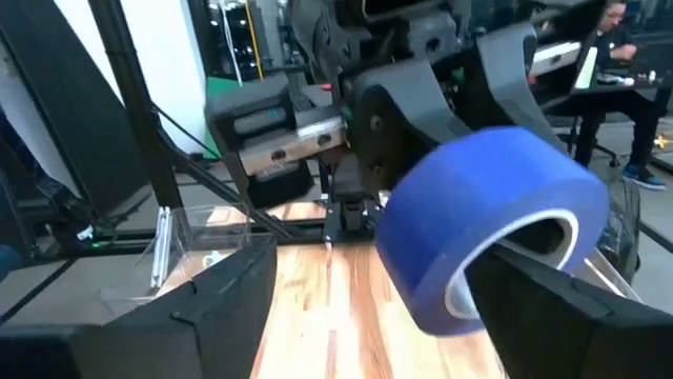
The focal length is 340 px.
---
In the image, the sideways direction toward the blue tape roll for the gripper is right.
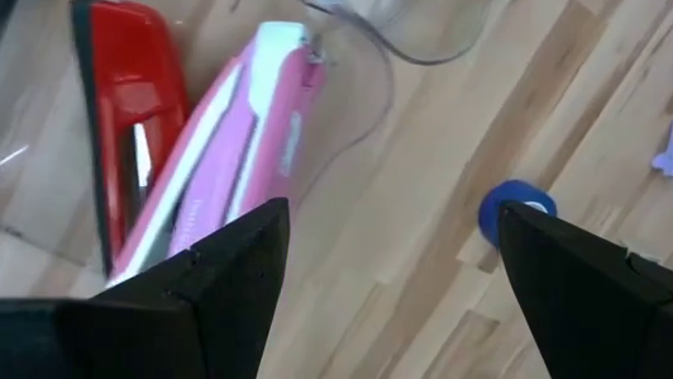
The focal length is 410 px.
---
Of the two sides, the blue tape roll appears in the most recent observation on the right.
